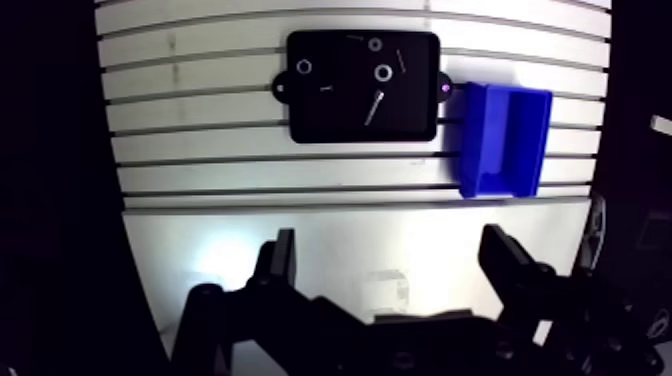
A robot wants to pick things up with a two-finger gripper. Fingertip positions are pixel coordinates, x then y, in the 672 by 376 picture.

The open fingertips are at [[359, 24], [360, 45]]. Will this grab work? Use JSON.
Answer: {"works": true}

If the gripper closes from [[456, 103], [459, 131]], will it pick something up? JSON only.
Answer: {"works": false, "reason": "misses"}

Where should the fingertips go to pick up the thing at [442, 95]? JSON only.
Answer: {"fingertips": [[363, 21], [363, 47]]}

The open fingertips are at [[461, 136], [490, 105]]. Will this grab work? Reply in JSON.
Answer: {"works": false, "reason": "slips"}

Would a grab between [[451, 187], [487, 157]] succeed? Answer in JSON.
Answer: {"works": true}

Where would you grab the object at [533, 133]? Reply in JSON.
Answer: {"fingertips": [[457, 148], [487, 152]]}

